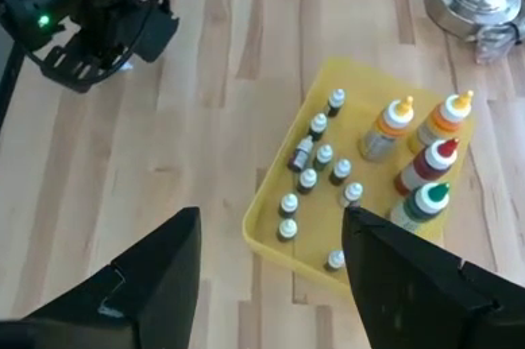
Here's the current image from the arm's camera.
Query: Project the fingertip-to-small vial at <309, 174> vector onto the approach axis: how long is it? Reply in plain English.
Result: Roughly 0.354 m ahead of the tips.
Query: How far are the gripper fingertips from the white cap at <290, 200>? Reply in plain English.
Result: Distance is 0.371 m.
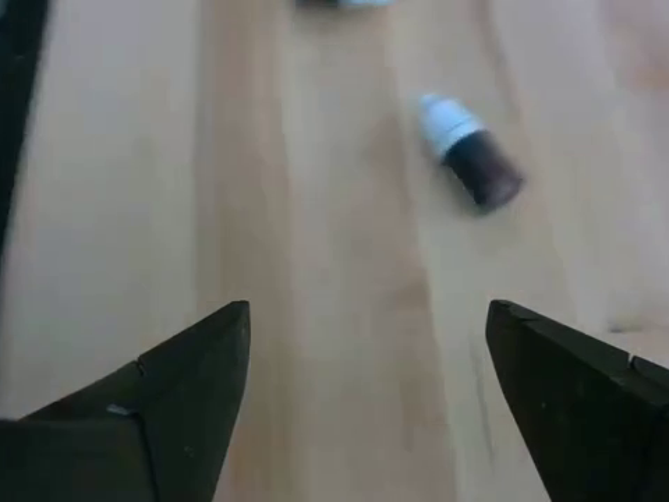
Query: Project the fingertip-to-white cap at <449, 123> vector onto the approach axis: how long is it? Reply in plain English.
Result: Roughly 0.063 m ahead of the tips.
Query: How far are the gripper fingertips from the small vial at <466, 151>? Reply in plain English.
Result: Distance is 0.072 m.
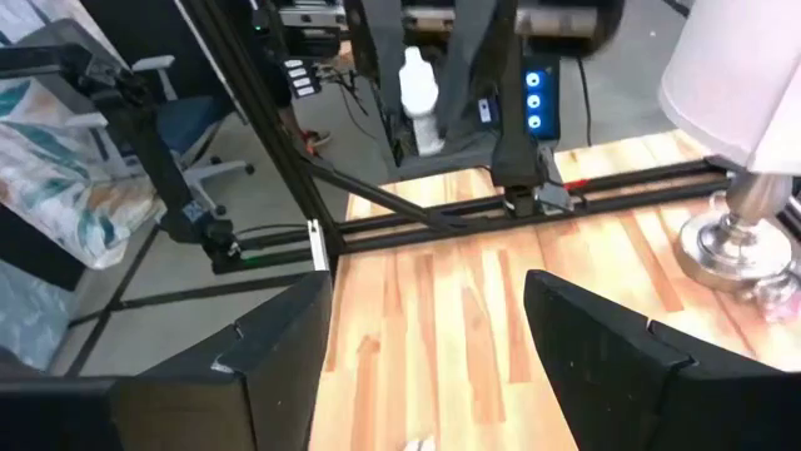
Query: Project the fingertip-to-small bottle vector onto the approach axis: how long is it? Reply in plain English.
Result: Roughly 0.092 m ahead of the tips.
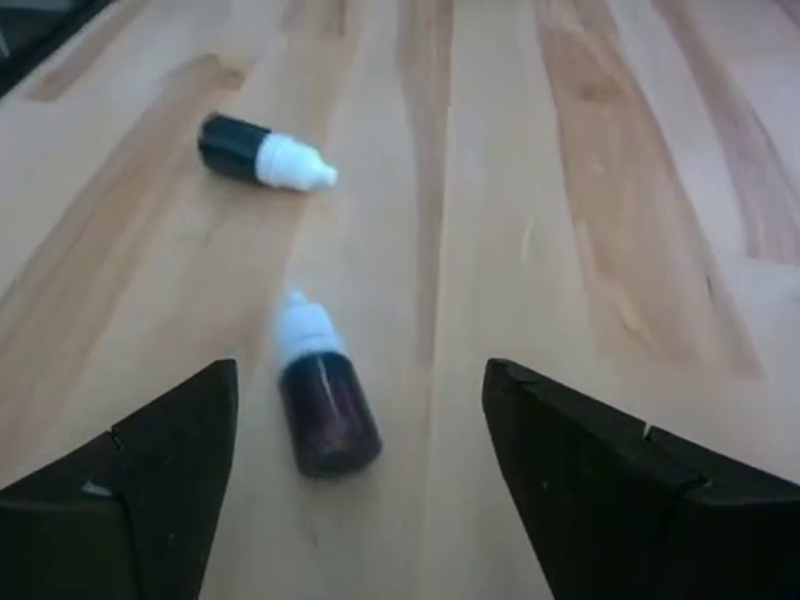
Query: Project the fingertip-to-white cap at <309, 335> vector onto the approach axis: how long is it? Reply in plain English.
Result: Roughly 0.023 m ahead of the tips.
